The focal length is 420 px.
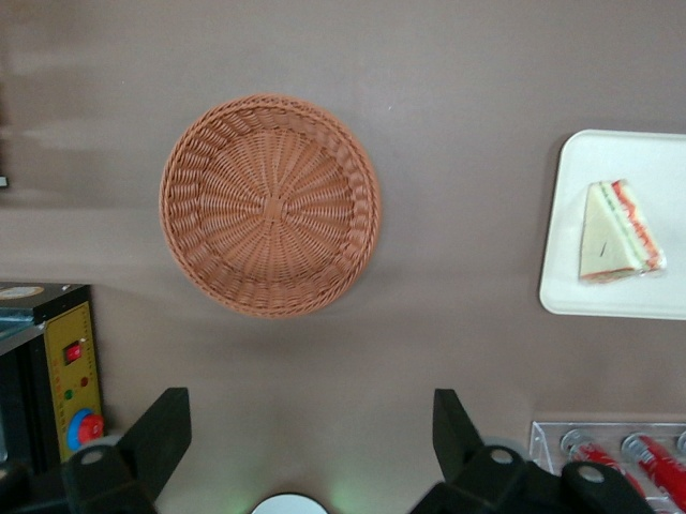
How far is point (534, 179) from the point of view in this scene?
58.9 centimetres

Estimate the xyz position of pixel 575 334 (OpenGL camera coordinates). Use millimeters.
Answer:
(355, -112, -640)

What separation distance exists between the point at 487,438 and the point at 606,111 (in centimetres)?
52.5

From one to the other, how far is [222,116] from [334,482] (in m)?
0.603

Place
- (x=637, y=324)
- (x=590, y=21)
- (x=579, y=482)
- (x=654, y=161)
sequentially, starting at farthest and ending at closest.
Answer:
(x=637, y=324) > (x=654, y=161) > (x=590, y=21) > (x=579, y=482)

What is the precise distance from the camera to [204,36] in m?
0.552

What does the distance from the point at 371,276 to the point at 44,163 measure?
1.631 ft

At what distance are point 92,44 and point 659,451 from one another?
1028 mm

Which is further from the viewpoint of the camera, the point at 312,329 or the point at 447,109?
the point at 312,329

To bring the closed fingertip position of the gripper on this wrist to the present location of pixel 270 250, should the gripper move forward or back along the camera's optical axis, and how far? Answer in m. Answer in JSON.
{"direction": "forward", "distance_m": 0.437}

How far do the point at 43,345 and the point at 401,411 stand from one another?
517mm

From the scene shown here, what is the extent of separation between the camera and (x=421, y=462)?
2.269 feet

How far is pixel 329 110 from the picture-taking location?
0.570 meters

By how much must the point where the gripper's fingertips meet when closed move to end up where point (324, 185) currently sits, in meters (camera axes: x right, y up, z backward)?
(-0.018, 0.160, -0.417)

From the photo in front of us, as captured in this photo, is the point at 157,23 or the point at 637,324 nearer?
the point at 157,23

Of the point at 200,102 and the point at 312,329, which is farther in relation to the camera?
the point at 312,329

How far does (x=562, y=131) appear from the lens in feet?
1.883

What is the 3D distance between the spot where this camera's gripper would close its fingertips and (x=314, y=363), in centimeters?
50.3

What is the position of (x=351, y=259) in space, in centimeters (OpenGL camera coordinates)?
(0.7, 0.4, -57.5)

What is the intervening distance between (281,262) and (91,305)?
0.306 m

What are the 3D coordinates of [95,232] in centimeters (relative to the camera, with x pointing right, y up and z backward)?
(-37.0, 4.4, -61.1)

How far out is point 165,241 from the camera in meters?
0.613

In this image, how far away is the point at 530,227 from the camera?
1.982 feet

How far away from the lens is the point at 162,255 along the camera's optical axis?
2.026 feet

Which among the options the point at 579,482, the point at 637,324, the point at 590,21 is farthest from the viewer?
the point at 637,324

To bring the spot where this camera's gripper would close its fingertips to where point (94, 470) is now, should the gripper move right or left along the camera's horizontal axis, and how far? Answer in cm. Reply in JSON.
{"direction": "left", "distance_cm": 4.8}

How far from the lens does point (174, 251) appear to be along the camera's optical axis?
56.2 cm
